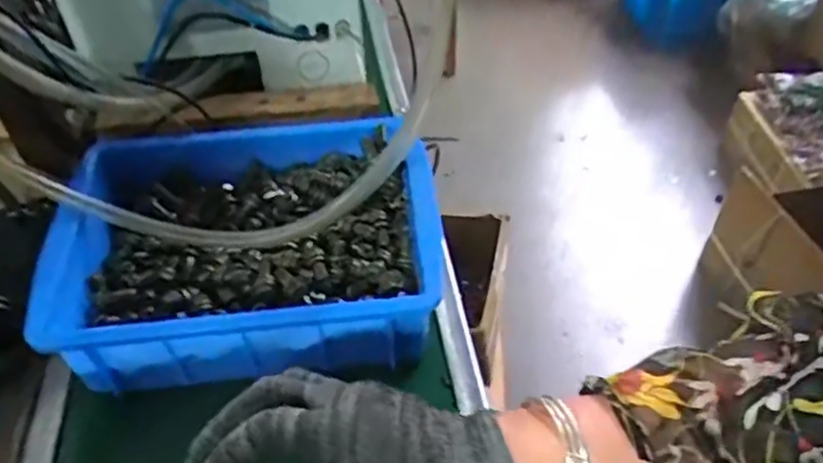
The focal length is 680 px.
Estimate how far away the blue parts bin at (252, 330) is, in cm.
47.7
